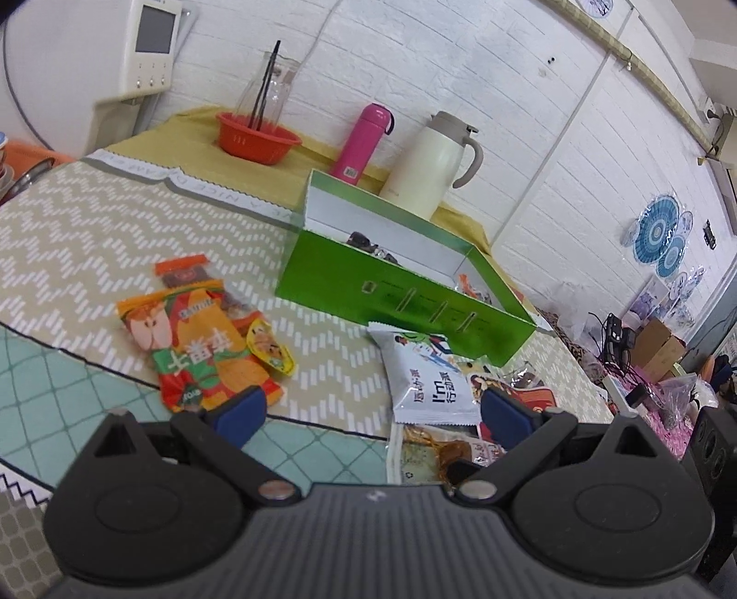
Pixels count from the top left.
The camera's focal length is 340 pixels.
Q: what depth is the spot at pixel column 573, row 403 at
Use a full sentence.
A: Relative to the camera, the spot at pixel column 573, row 403 sits at a depth of 0.42 m.
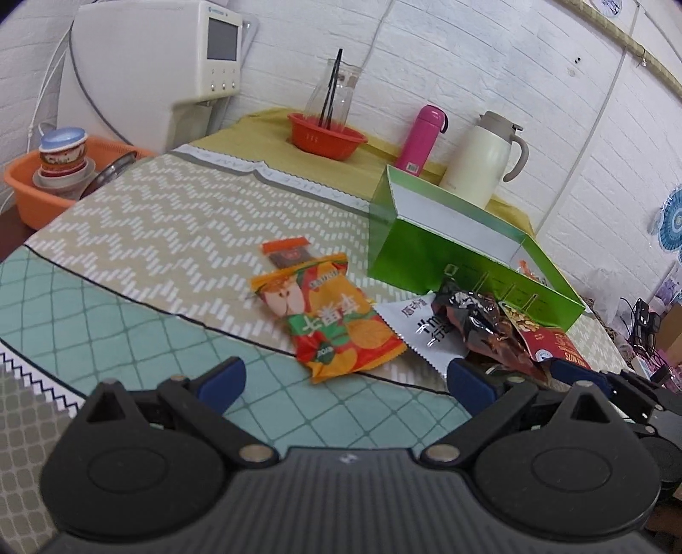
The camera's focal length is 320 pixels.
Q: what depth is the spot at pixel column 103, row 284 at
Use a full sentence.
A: Relative to the camera, the spot at pixel column 103, row 284 sits at a depth of 0.18 m.
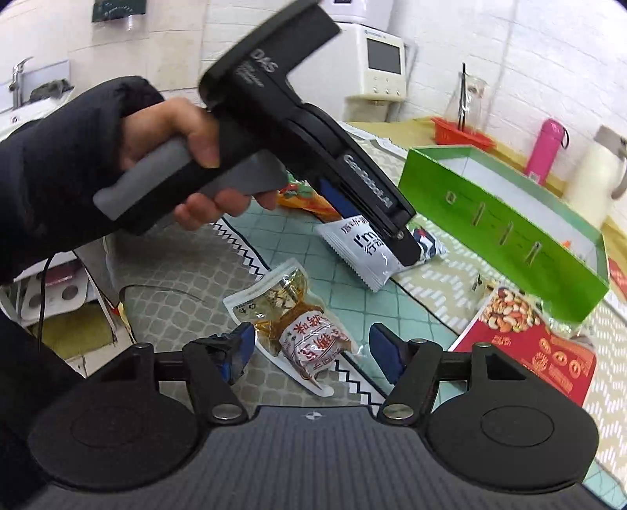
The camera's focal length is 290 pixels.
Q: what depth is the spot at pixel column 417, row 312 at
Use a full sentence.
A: Relative to the camera, the spot at pixel column 417, row 312 sits at a depth of 0.21 m.
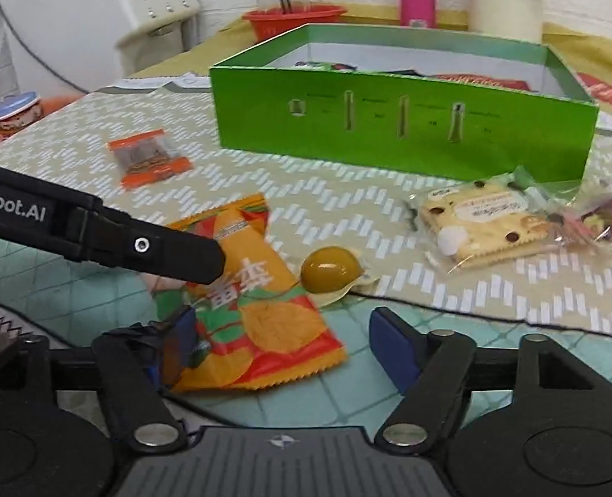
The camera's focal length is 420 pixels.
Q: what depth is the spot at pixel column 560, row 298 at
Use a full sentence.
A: Relative to the camera, the spot at pixel column 560, row 298 sits at a depth of 0.18 m.
